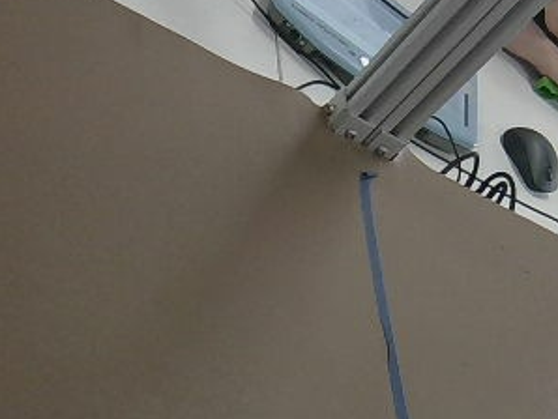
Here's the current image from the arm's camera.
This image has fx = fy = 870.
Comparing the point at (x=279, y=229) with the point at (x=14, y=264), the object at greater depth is the point at (x=279, y=229).
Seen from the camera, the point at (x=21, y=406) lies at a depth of 0.393 m.
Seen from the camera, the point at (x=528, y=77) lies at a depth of 1.403 m.
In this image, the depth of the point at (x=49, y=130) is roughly 0.518 m.
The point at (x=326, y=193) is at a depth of 0.651 m.
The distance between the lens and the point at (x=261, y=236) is 0.574 m.
